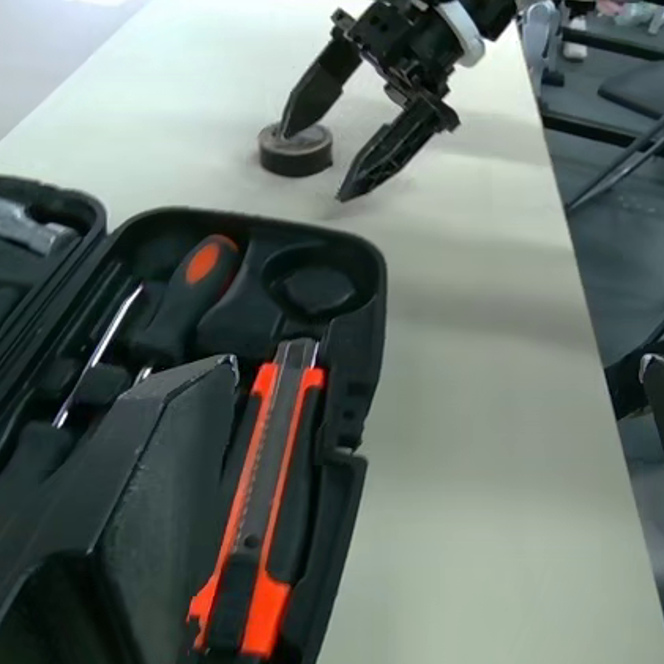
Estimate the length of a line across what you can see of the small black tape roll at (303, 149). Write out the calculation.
Actual size ≈ 4.7 cm
Edge pixels: (259, 151), (332, 148)
Apparent size = √((332 − 259)² + (151 − 148)²) = 73 px
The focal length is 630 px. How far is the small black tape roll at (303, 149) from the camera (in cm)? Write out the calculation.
Distance from the camera = focal length × actual size ÷ apparent size = 630 × 4.7 ÷ 73 = 40.6 cm
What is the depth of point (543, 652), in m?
0.215
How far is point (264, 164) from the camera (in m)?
0.397
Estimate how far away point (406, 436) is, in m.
0.273
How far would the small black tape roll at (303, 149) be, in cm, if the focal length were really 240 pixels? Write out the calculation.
Distance from the camera = focal length × actual size ÷ apparent size = 240 × 4.7 ÷ 73 = 15.5 cm
